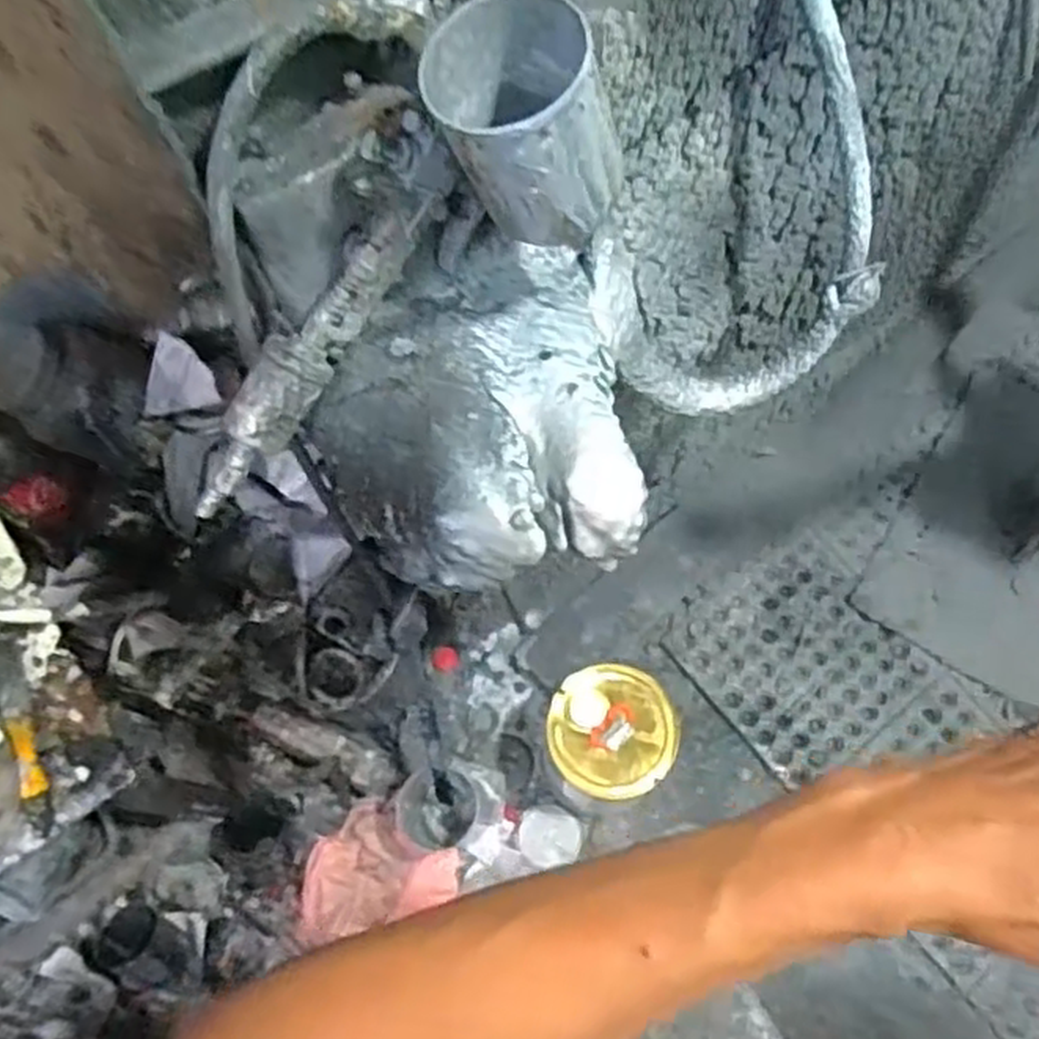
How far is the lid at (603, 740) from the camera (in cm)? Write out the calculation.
Opposite edges: (612, 662), (612, 802)
Physical span ≈ 17.7 cm
Span in pixels = 802 - 662 = 140 px
Focal length ≈ 890 px
Depth = focal length × physical span / span in pixels = 890 × 17.7 / 140 = 112.5 cm
